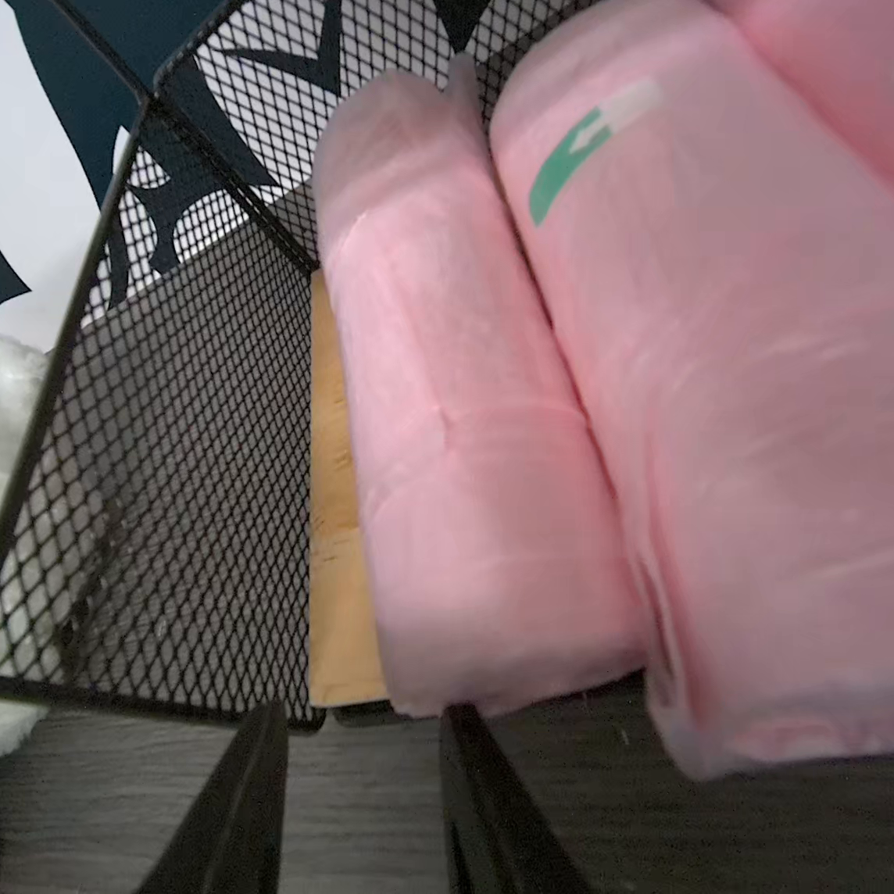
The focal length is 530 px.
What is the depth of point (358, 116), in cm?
13.5
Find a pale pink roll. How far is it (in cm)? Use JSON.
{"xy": [449, 430], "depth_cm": 9.0}
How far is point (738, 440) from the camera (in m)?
0.06
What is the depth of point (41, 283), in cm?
39.5
